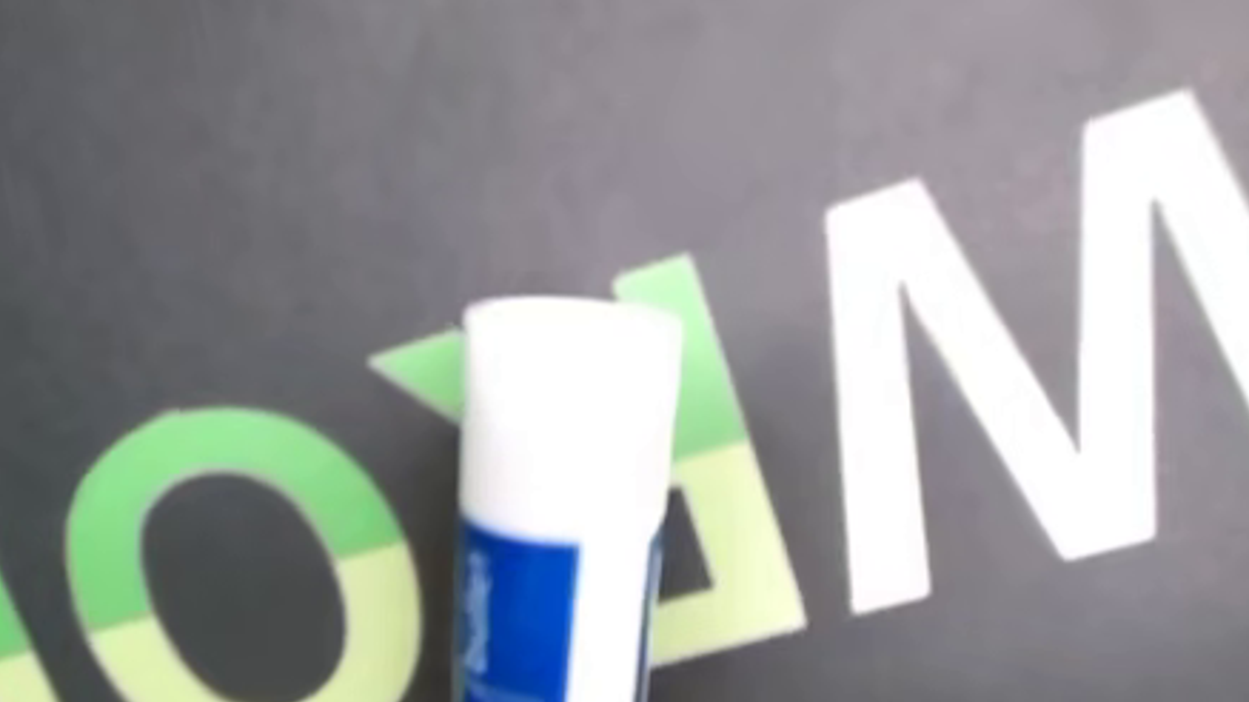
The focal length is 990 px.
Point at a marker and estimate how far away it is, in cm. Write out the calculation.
Pixel: (571, 378)
Opposite edges: (456, 675), (644, 682)
Size in pixels = √((644 − 456)² + (682 − 675)²) = 188 px
Real size ≈ 1.6 cm
Depth = focal length × real size / size in pixels = 990 × 1.6 / 188 = 8.4 cm
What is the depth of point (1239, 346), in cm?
9.1
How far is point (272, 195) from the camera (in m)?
0.10
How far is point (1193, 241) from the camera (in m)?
0.09
